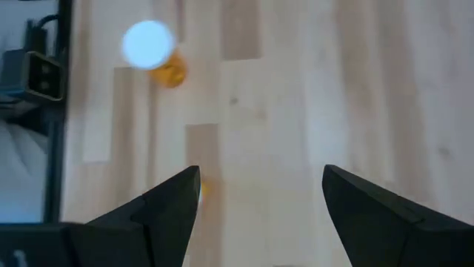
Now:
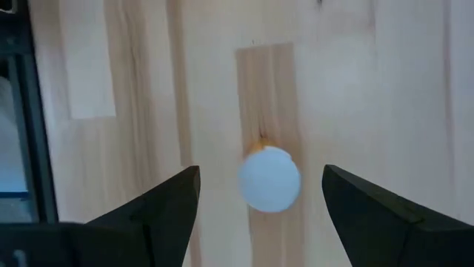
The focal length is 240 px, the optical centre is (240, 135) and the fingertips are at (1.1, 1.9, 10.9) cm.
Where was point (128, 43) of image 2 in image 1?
[124, 117]
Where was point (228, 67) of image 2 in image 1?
[180, 134]
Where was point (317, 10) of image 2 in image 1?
[232, 106]
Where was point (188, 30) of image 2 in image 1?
[160, 111]
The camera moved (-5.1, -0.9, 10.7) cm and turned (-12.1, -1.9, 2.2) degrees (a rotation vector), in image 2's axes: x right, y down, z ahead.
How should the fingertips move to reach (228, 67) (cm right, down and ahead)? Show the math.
Match in image 1: (180, 134)
Lens distortion: small
Corrected for the turn = (180, 134) rotated by (12.1, 1.9, -2.2) degrees = (186, 85)
Disparity in x = 186 - 228 = -42 px
Pixels from centre = 186 - 240 = -54 px
Depth = (focal length * move right - pixels from centre * move ahead) / disparity = (240 * (-5.1) - (-54) * 10.7) / (-42) = (-1224 - (-577.8)) / (-42) = -646.2 / (-42) = 15.4 cm
Right of the camera = (x - centre x) * depth / focal length = (228 - 240) * 15.4 / 240 = -0.8 cm
Down from the camera = (y - centre y) * depth / focal length = (67 - 135) * 15.4 / 240 = -4.4 cm
Offset = (right, down, depth) - fingertips = (-0.8, -4.4, 15.4) - (1.1, 1.9, 10.9) = (-1.9, -6.3, 4.5) cm
Between the fingers? no
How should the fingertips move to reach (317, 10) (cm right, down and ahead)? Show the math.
Match in image 1: (232, 106)
Lens distortion: small
Corrected for the turn = (232, 106) rotated by (12.1, 1.9, -2.2) degrees = (238, 53)
Disparity in x = 238 - 317 = -79 px
Pixels from centre = 238 - 240 = -2 px
Depth = (focal length * move right - pixels from centre * move ahead) / disparity = (240 * (-5.1) - (-2) * 10.7) / (-79) = (-1224 - (-21.4)) / (-79) = -1202.6 / (-79) = 15.2 cm
Right of the camera = (x - centre x) * depth / focal length = (317 - 240) * 15.2 / 240 = 4.9 cm
Down from the camera = (y - centre y) * depth / focal length = (10 - 135) * 15.2 / 240 = -7.9 cm
Offset = (right, down, depth) - fingertips = (4.9, -7.9, 15.2) - (1.1, 1.9, 10.9) = (3.8, -9.8, 4.3) cm
Between the fingers? no
